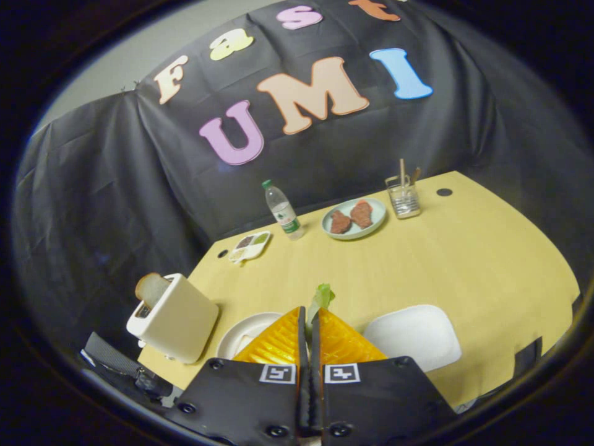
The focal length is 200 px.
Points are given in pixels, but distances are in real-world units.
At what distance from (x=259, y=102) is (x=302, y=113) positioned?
19.9 cm

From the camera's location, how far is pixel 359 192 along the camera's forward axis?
0.85m

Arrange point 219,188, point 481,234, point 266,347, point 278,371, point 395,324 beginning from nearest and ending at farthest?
point 278,371
point 266,347
point 395,324
point 481,234
point 219,188

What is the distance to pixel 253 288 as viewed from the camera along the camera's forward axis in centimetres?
52.1

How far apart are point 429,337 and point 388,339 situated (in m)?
0.07

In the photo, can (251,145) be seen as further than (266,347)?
Yes

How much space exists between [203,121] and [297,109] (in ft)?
1.51

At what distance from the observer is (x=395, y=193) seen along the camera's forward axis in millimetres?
549

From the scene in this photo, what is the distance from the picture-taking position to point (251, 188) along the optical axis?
0.93 metres

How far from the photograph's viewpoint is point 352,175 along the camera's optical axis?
2.670ft

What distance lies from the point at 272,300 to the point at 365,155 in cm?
70.0

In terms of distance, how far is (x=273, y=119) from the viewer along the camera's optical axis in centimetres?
74.3

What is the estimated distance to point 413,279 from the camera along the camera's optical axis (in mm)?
344

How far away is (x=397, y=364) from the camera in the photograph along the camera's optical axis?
0.183 feet

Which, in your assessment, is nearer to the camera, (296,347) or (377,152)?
(296,347)

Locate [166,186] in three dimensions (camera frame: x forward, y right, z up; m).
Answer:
(0.923, -0.716, 0.235)

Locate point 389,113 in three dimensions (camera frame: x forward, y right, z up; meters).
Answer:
(0.638, 0.356, 0.510)

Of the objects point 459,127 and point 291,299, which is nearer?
point 291,299

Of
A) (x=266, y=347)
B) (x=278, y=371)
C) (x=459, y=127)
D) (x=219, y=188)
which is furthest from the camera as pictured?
(x=219, y=188)

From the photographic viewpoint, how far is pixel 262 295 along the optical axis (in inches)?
18.95

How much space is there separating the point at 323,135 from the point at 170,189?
33.43 inches

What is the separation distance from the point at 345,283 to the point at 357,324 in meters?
0.12

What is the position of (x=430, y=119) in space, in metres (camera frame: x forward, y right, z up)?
(0.588, 0.531, 0.497)
